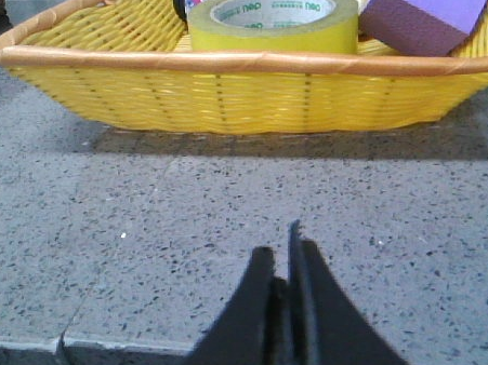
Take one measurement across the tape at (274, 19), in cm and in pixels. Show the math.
Physical span ≈ 10.7 cm
Opposite edges: (187, 18), (357, 20)
Span in pixels = √((357 − 187)² + (20 − 18)²) = 170 px
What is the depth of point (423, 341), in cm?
18.4
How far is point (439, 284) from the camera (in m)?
0.206
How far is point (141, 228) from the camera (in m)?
0.251
